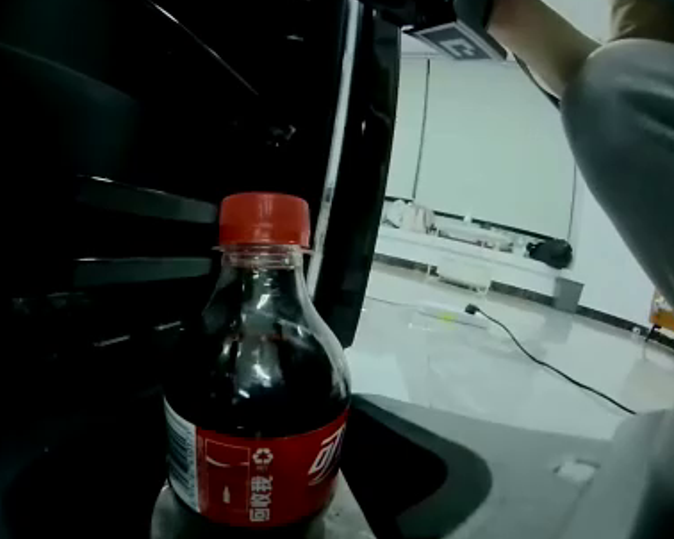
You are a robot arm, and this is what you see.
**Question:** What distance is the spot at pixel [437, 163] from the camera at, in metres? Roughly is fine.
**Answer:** 3.51

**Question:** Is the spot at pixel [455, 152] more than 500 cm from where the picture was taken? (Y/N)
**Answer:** N.

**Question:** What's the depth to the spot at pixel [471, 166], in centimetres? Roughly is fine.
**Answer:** 342

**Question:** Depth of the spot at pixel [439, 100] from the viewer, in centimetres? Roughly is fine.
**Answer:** 342

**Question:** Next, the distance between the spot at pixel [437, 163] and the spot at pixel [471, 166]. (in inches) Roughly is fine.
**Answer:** 17

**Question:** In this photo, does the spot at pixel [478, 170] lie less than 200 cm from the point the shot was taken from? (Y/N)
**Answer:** N.

